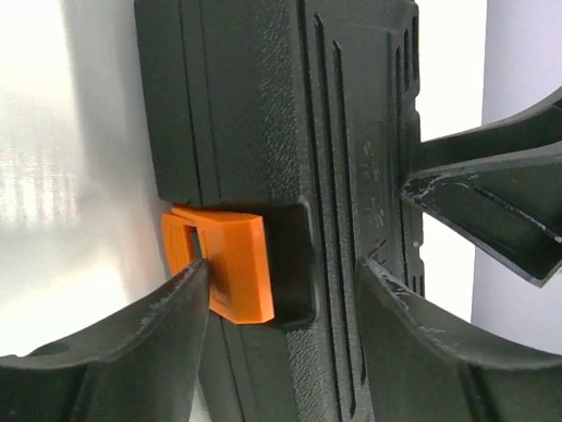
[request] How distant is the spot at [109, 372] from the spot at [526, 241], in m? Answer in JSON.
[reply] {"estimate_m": 0.21}
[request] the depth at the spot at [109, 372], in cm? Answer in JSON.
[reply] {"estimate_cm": 7}
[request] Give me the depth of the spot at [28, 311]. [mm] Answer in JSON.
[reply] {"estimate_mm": 140}
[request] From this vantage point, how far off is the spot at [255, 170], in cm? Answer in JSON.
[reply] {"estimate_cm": 15}
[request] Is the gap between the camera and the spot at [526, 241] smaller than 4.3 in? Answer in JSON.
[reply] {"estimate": false}
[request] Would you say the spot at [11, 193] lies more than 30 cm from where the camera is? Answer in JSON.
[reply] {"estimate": false}
